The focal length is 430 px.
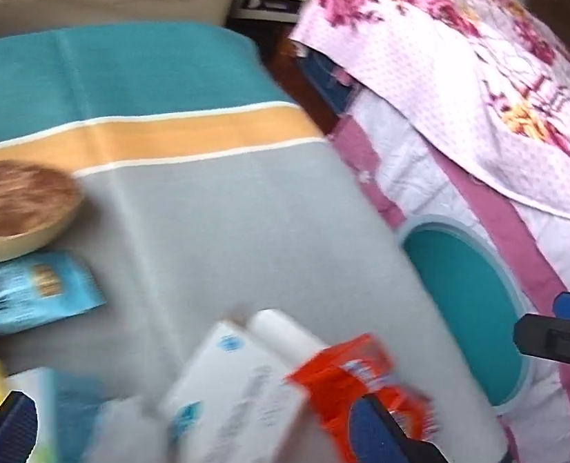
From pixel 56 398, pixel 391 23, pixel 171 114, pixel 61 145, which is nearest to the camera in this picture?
pixel 56 398

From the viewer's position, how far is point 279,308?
0.262 metres

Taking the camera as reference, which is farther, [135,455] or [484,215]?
[484,215]

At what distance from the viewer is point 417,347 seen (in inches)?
11.35

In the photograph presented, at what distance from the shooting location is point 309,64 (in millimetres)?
819

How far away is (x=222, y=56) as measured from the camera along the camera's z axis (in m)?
0.419

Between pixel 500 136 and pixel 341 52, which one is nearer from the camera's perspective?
pixel 500 136

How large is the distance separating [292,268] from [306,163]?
0.353 feet

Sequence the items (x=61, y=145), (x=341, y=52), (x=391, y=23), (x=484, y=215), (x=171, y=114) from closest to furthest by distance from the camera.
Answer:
(x=61, y=145), (x=171, y=114), (x=484, y=215), (x=391, y=23), (x=341, y=52)

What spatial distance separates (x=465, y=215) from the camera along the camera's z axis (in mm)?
600

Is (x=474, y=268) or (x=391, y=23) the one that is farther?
(x=391, y=23)

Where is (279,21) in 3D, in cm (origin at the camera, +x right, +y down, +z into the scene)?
(1.4, -78.3, 145.4)

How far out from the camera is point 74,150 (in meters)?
0.272

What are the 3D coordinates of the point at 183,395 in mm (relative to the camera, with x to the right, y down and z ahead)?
(-46, 76, 182)

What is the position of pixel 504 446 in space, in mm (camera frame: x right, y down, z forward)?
(184, 156, 272)

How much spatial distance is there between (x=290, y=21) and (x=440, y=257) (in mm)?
1264

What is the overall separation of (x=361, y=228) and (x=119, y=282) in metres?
0.190

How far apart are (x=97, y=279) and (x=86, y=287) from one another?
3.0cm

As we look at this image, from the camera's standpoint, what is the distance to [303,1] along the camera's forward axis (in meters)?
1.431

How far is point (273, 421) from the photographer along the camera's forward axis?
193 mm

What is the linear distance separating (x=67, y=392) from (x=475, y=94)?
1.940 feet

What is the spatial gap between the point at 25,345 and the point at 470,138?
0.581 meters

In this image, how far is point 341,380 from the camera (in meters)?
0.210
